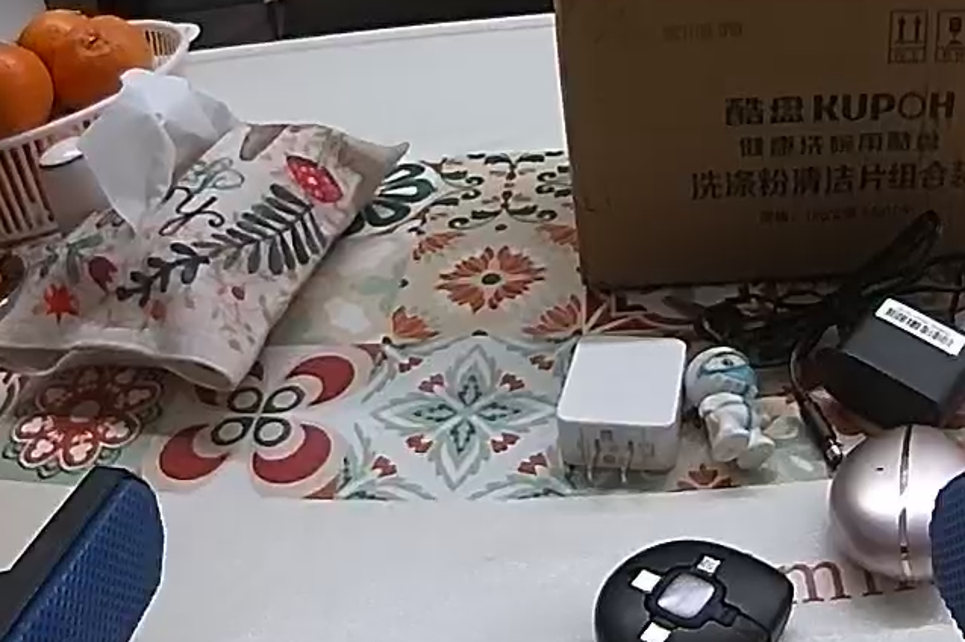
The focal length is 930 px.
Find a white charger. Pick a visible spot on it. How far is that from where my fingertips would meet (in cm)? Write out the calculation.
Where the fingertips would meet: pixel (543, 452), depth ≈ 13.1 cm
White charger: pixel (621, 405), depth ≈ 33.6 cm
Forward = object depth - fingertip depth = 33.6 - 13.1 = 20.5 cm
Right of the fingertips ≈ 2.8 cm
Down from the fingertips ≈ 3.7 cm
Straight-line distance = √(forward² + right² + down²) = √(20.5² + 2.8² + 3.7²) = 21.0 cm
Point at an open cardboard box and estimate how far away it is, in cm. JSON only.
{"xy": [814, 105], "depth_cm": 37.7}
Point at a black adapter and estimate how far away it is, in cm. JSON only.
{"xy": [905, 364], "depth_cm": 32.5}
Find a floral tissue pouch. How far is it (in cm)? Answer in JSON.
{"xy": [194, 249], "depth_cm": 39.4}
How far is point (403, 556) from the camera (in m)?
0.31
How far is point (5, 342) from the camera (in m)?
0.38
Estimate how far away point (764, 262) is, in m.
0.42
